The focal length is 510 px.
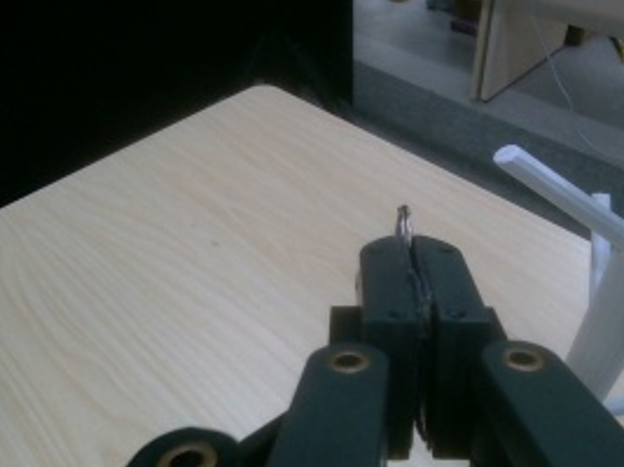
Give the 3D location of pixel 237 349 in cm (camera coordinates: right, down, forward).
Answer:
(-5.1, 8.1, 35.8)

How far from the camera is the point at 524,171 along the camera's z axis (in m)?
0.136

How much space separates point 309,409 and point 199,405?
0.294 m

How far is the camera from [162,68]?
1.250m

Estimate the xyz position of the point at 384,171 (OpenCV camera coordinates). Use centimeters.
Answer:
(7.0, -5.9, 48.4)

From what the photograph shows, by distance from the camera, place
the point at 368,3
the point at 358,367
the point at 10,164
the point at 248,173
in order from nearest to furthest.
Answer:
the point at 358,367
the point at 248,173
the point at 10,164
the point at 368,3

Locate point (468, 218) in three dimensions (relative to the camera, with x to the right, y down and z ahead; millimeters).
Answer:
(135, -13, 428)

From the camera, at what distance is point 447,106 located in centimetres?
173.5

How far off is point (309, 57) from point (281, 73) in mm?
116

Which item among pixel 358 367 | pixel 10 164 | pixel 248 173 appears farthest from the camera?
pixel 10 164

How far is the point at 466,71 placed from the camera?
188.5 cm

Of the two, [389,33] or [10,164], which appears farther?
[389,33]

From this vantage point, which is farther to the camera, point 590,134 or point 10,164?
point 590,134

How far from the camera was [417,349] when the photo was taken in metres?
0.080

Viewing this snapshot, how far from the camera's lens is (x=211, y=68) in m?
1.347

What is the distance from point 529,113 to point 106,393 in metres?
1.664

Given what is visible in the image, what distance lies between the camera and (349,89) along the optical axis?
177.5 cm

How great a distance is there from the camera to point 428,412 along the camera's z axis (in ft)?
0.270

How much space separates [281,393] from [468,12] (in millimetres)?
2096

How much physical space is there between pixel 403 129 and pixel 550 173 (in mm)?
1581

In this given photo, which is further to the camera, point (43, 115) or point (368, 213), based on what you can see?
point (43, 115)

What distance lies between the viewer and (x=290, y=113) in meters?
0.576

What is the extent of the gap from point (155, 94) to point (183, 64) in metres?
0.102
